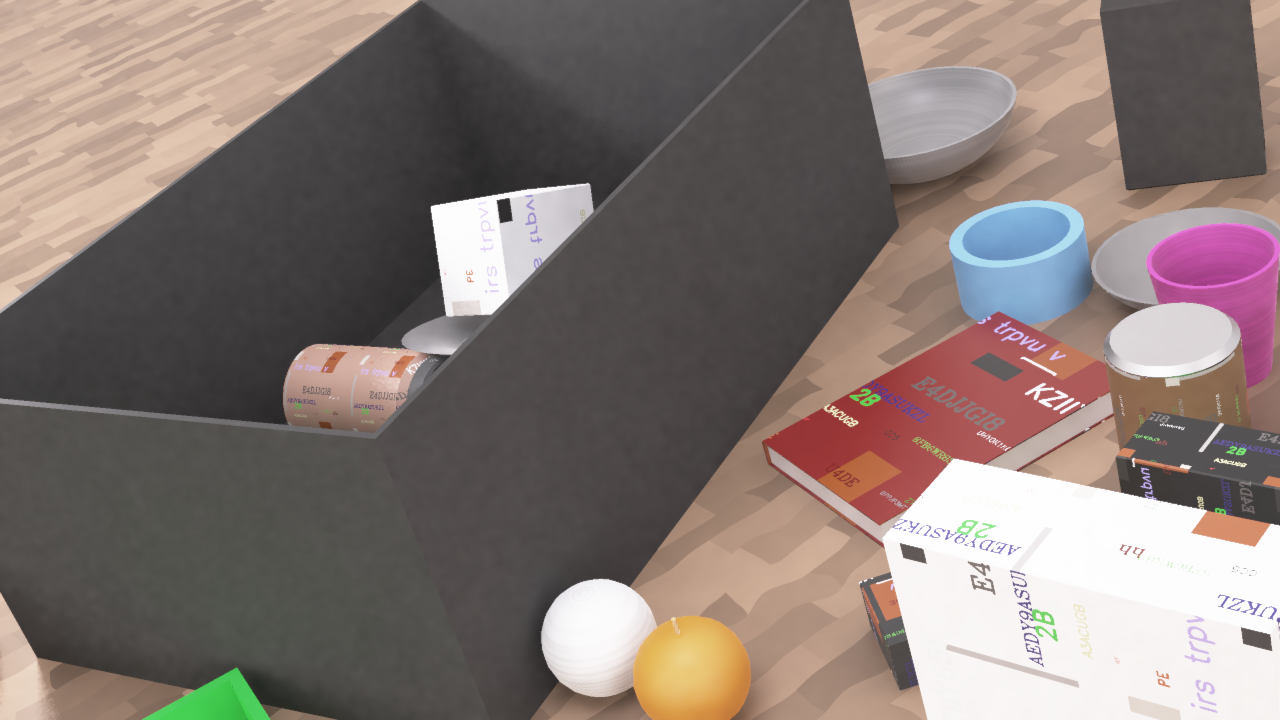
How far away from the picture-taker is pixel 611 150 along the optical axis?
1534 millimetres

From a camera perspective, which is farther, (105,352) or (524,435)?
(105,352)

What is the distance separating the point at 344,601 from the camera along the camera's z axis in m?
1.017

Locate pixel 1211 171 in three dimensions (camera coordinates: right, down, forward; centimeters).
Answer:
(43.0, -14.2, 136.2)

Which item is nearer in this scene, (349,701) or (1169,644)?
(1169,644)

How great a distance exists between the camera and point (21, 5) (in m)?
2.855

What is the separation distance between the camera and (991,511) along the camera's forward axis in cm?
73.7

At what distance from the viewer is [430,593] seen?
38.27 inches

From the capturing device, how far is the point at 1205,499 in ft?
2.624

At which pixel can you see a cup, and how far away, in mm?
[1223,264], 1153 mm

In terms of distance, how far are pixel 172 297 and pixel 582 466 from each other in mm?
407

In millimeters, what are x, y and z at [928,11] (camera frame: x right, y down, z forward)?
(289, -349, 1812)

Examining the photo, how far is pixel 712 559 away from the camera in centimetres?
113.0

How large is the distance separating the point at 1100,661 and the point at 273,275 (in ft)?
2.841

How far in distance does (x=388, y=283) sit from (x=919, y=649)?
0.846 m

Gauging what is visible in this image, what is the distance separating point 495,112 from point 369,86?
127 millimetres

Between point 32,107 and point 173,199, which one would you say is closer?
point 173,199

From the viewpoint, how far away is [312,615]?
3.416 feet
